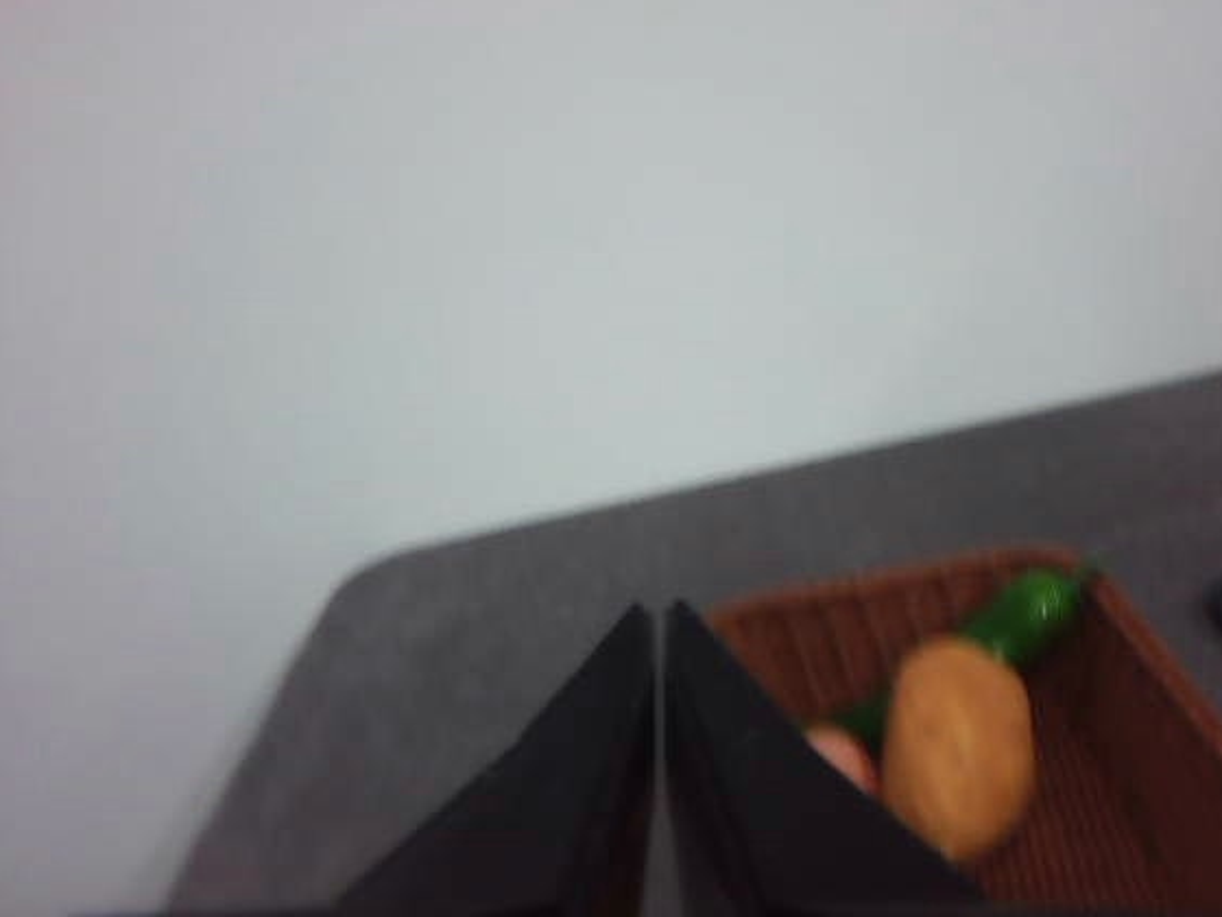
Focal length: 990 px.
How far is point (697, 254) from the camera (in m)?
0.726
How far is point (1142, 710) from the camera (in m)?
0.398
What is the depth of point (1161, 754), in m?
0.380
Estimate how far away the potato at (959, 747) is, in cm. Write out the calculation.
Actual size ≈ 5.5 cm
Opposite edges: (884, 747), (1033, 747)
Size in the image = 1033 - 884 = 149 px
Distance = focal length × actual size / size in the image = 990 × 5.5 / 149 = 36.5 cm
